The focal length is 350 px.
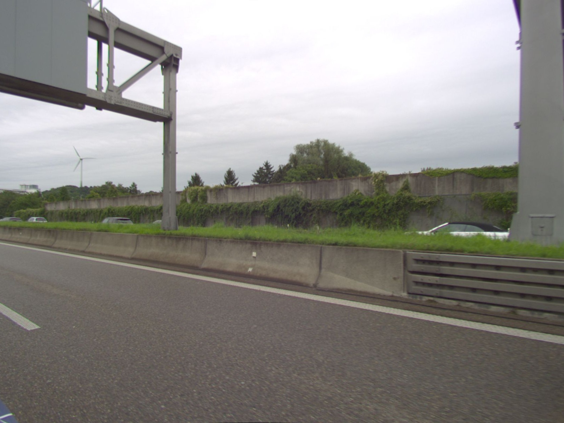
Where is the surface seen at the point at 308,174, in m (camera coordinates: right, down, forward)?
(4.76, -6.46, 63.77)

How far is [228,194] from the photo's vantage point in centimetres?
5034

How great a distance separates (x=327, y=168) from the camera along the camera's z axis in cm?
5961

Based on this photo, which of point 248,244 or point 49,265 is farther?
point 49,265

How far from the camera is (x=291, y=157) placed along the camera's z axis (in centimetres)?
7588

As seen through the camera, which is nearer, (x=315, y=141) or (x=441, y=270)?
(x=441, y=270)

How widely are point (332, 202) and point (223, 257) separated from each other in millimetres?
31512

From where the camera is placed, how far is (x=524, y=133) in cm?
688

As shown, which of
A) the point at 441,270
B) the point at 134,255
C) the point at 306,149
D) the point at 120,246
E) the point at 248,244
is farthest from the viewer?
the point at 306,149

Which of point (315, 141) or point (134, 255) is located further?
point (315, 141)

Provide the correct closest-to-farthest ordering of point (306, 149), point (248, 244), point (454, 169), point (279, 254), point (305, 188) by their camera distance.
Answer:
point (279, 254), point (248, 244), point (454, 169), point (305, 188), point (306, 149)

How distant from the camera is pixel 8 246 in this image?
17.2 m

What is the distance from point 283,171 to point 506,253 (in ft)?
212

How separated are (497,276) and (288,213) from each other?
1541 inches

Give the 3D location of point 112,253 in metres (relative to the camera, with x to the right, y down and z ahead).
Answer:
(-5.90, 1.43, 11.85)

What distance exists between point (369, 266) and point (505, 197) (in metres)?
29.8

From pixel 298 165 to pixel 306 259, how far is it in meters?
61.9

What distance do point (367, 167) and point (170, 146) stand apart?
5201 cm

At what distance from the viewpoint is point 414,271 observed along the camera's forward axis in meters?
6.00

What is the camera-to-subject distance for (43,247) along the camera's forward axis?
51.8ft

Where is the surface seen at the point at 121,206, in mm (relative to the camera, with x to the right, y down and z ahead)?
(-32637, -929, 69102)

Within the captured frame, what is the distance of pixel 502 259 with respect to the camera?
8.39 ft

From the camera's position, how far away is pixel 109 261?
10.9 m
